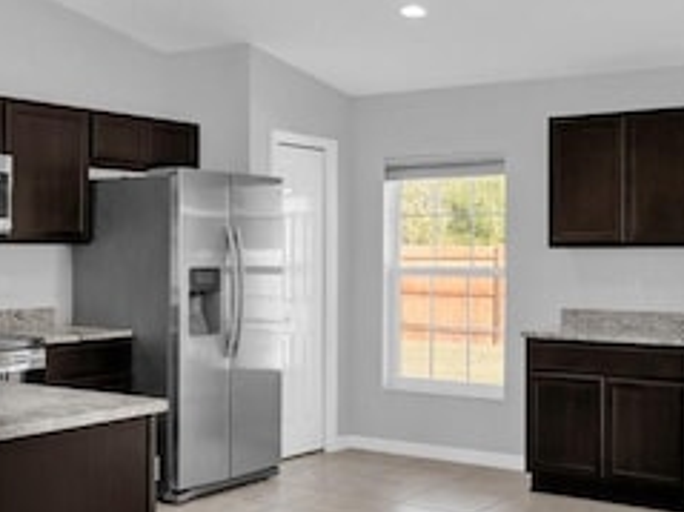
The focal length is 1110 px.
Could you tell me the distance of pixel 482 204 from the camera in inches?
272

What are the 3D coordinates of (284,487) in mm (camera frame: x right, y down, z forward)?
(-319, 1283, 6132)

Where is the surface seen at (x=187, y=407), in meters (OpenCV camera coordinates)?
(-0.81, 0.79, 5.75)

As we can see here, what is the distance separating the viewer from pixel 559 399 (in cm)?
605

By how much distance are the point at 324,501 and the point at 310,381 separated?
4.41 feet

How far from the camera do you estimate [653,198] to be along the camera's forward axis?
5970 millimetres

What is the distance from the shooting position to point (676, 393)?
18.5 ft

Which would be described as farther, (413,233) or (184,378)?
(413,233)

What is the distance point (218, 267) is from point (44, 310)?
3.23ft

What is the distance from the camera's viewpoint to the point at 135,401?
301cm

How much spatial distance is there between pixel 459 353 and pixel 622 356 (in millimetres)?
1379

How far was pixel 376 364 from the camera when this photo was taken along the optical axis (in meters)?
7.24

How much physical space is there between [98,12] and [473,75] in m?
2.22

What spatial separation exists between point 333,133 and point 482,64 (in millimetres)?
1154

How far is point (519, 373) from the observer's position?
22.0ft

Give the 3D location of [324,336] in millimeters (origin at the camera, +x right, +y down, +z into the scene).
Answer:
(-113, 513, 7108)

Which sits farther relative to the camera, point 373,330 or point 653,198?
point 373,330

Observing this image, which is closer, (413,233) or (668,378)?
(668,378)

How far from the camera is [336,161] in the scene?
7197 millimetres

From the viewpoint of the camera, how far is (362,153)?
731cm

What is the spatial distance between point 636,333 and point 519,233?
931 mm
